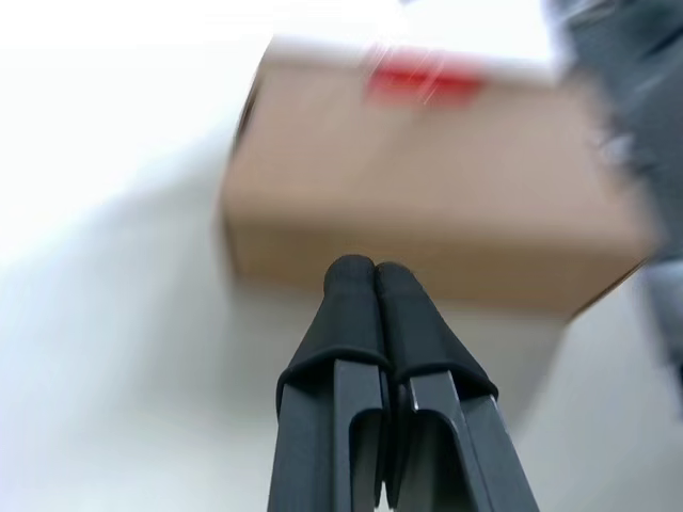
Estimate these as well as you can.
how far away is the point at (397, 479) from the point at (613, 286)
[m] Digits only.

0.155

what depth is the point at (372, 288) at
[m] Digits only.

0.083

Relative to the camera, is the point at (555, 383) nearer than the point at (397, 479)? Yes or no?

no

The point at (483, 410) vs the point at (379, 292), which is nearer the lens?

point at (483, 410)

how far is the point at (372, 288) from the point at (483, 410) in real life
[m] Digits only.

0.031

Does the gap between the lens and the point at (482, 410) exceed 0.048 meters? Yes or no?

yes

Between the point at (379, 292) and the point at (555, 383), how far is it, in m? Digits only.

0.147

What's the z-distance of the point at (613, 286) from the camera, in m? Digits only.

0.175

